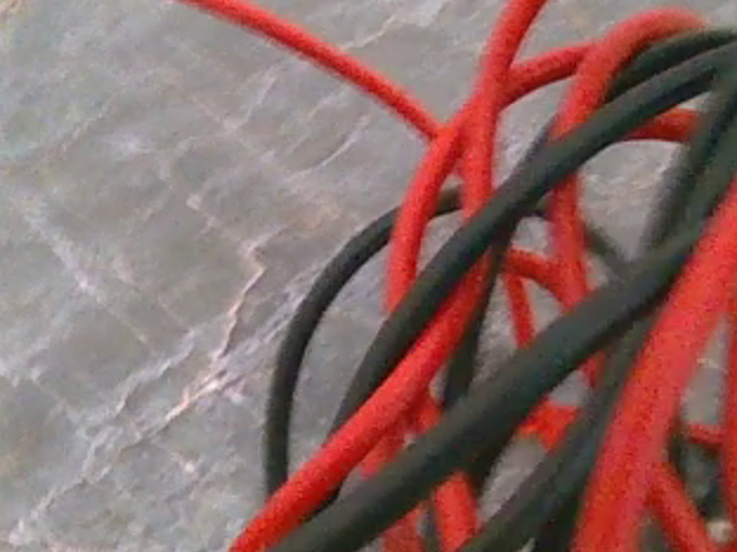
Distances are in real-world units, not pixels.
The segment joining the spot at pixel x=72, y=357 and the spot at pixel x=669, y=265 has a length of 9.4 cm.
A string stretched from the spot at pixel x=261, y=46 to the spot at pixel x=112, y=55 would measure 2.6 cm.
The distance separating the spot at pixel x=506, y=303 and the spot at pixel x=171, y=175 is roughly 5.7 cm.
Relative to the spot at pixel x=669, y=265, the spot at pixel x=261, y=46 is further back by 10.2 cm.
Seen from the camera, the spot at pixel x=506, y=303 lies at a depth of 14.5 cm.
